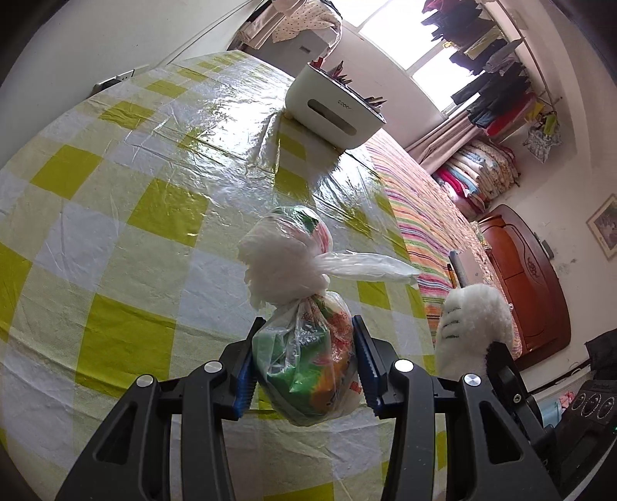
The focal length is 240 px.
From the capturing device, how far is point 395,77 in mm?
1854

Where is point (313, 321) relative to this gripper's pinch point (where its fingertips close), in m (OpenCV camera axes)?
(0.002, -0.009, -0.031)

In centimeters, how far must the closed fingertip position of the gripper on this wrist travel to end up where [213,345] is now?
6.1

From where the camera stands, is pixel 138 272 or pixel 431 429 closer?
pixel 431 429

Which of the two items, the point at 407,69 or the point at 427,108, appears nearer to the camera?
the point at 407,69

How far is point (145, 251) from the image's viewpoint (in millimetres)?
131

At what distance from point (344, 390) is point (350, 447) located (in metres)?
0.10

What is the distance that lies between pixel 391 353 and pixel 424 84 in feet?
9.98

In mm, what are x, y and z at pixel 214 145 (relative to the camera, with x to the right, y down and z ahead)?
(-107, -134, 232)

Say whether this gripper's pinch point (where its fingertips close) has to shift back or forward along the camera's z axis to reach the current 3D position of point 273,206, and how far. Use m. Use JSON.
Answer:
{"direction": "forward", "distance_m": 0.108}

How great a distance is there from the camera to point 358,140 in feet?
1.42

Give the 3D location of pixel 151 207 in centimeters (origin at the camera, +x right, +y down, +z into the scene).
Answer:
(-12.0, -4.2, 14.9)

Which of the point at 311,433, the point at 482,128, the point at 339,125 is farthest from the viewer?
the point at 482,128

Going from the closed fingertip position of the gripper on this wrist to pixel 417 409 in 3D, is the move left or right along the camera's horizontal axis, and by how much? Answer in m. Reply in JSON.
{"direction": "right", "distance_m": 0.033}

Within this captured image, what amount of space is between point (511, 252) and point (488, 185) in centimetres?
82.4

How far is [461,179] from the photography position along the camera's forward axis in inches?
84.45

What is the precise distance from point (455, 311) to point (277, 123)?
393mm

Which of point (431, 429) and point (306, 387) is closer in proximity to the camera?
point (431, 429)

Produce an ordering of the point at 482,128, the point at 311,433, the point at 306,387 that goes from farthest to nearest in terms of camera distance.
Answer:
the point at 482,128, the point at 311,433, the point at 306,387

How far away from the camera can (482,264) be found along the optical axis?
119.3cm

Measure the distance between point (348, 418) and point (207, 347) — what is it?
122 mm

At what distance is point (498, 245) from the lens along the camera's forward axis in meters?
1.84

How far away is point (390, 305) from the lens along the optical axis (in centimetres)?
27.7

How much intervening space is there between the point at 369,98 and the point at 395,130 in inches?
95.61

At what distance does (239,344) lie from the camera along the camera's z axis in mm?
96

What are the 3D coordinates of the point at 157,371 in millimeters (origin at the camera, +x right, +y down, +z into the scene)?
(-84, 61, 101)

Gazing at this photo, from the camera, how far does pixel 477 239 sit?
177.5cm
